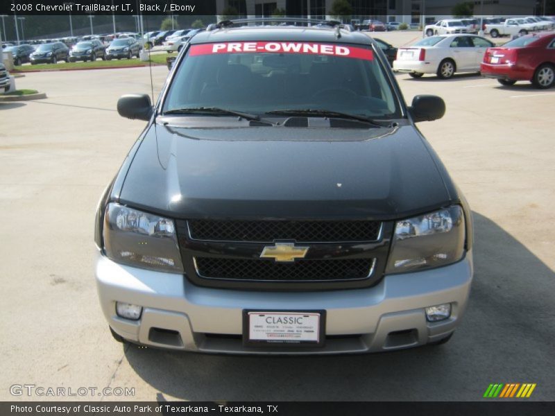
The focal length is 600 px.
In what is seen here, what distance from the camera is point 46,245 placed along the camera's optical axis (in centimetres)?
530

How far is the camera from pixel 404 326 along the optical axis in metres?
2.84

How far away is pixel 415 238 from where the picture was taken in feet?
9.54

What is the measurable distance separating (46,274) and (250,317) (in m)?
2.58

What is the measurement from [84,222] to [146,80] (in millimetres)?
19067

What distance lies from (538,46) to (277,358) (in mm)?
15536

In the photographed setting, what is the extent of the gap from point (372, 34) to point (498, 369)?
66.3 meters

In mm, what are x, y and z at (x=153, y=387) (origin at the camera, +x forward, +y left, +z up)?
(3199, 656, -953)

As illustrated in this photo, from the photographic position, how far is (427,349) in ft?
11.8

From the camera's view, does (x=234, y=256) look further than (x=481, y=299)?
No

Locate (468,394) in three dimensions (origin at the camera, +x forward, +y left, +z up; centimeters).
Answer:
(316, -100, -97)

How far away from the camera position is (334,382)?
329cm

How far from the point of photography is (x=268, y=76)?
4.32m

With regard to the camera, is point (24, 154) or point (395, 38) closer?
point (24, 154)

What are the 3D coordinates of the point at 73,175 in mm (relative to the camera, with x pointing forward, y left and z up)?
(7730, 2605, 422)

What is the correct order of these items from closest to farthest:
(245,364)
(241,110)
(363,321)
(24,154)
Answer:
(363,321), (245,364), (241,110), (24,154)

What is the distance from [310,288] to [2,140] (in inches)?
352

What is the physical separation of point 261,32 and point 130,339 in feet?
9.07

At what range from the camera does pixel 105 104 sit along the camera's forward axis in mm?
15445

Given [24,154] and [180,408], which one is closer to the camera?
[180,408]

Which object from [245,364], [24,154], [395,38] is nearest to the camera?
[245,364]

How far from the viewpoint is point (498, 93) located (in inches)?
620

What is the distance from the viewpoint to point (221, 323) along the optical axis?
9.04 feet
